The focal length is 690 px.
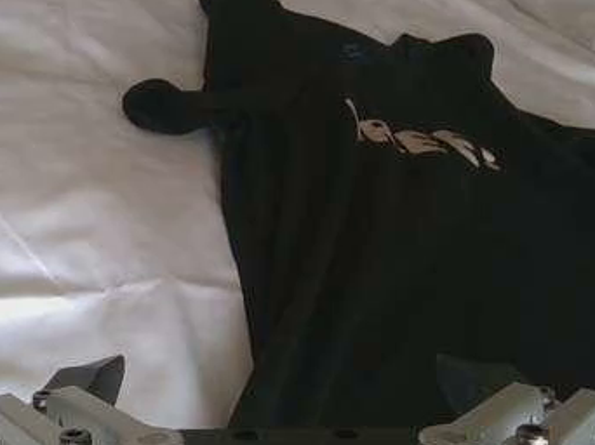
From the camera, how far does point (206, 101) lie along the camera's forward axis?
1.517 ft

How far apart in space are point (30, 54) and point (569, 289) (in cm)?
40.8

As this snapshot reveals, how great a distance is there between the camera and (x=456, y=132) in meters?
0.631

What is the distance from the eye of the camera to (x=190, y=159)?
1.442ft

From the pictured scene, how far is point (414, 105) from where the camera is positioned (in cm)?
67.2

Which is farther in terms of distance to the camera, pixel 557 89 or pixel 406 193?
pixel 557 89

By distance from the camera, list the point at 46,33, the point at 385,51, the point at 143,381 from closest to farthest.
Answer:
1. the point at 143,381
2. the point at 46,33
3. the point at 385,51

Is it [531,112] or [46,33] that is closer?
[46,33]

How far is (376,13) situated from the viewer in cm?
85.1

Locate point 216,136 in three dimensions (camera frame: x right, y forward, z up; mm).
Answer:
(-57, 475, 60)

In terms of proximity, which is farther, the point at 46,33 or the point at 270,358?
the point at 46,33

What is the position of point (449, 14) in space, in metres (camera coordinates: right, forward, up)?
(0.208, 0.955, 0.286)

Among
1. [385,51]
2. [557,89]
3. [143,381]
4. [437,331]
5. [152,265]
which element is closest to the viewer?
[143,381]

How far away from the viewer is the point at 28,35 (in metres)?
0.499

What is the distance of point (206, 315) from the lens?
0.334m

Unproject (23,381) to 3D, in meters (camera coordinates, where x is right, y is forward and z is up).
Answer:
(-0.116, 0.282, -0.067)

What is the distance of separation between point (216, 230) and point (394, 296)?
0.108 metres

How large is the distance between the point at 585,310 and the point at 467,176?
0.482ft

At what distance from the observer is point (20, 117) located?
404 millimetres

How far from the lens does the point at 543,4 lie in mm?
1128

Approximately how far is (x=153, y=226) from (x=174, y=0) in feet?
1.192

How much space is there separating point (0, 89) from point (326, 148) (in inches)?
8.98

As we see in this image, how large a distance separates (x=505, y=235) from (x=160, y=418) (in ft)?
0.988
